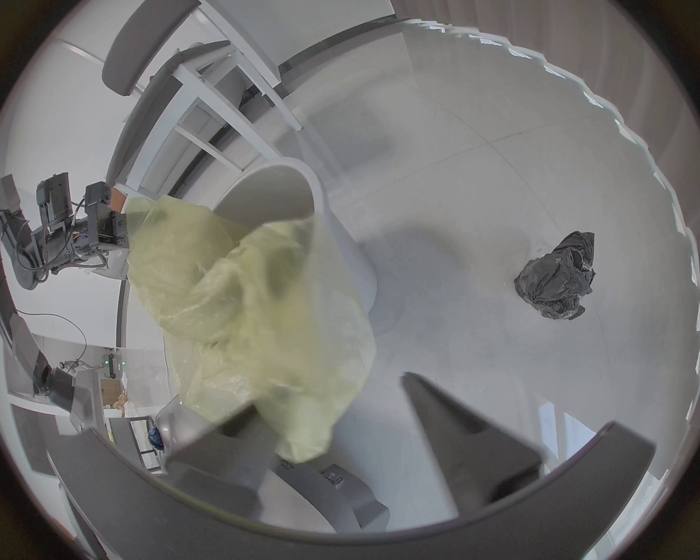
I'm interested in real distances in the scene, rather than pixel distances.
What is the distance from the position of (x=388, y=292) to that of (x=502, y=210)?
0.28 metres

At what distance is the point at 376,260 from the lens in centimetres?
37.1

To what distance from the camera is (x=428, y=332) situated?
304mm

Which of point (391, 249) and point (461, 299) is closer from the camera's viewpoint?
point (461, 299)

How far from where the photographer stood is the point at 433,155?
1.200ft

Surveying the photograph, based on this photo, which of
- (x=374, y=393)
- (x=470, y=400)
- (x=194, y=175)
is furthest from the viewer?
(x=194, y=175)

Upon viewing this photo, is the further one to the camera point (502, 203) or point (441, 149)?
point (441, 149)

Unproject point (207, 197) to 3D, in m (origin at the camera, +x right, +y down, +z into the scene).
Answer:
(-0.781, -0.457, 0.830)

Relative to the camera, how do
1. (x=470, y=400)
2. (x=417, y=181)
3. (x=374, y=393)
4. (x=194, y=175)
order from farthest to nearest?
(x=194, y=175), (x=417, y=181), (x=374, y=393), (x=470, y=400)

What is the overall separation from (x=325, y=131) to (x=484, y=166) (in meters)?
0.52

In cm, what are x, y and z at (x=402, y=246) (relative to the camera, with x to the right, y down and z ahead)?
(10.2, -6.6, 35.5)

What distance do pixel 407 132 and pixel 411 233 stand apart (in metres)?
0.31

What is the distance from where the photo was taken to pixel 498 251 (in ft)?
0.92

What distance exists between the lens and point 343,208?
0.43m

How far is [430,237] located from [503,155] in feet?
0.91

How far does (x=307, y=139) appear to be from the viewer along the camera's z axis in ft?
1.88

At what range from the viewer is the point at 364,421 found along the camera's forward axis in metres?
0.31

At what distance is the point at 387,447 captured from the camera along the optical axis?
281 millimetres

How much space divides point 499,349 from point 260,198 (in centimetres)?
43.8

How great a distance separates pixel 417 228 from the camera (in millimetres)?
350

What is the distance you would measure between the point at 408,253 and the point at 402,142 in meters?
0.31

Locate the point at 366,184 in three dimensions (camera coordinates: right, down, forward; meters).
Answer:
(0.039, -0.231, 0.421)

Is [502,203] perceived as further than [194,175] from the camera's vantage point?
No
